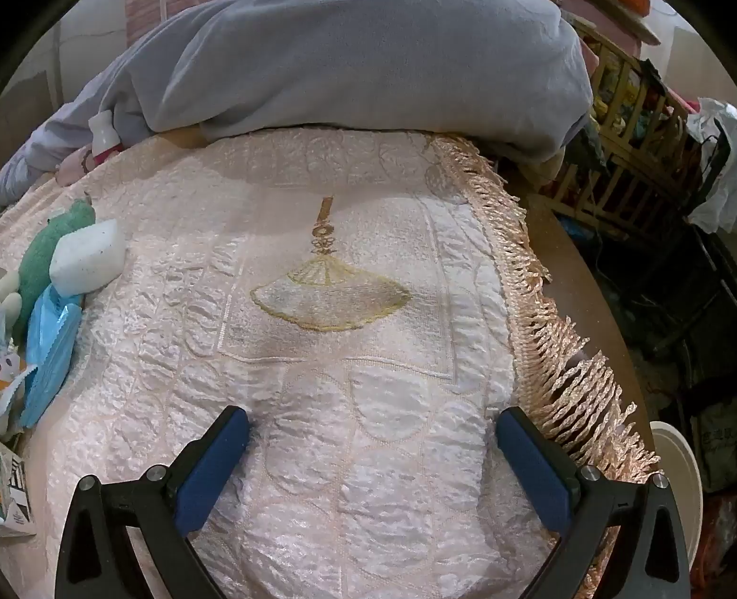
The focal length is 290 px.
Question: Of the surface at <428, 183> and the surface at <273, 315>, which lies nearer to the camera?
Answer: The surface at <273, 315> is closest.

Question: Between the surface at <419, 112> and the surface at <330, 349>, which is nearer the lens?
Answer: Pretty sure it's the surface at <330, 349>.

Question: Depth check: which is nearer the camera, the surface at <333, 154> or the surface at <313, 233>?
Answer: The surface at <313, 233> is nearer.

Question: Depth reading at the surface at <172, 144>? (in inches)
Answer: About 10.3 in.

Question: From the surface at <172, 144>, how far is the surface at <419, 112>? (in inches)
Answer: I'd say 11.5 in.

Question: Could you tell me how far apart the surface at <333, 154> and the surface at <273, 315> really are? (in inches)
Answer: The distance is about 5.4 in.

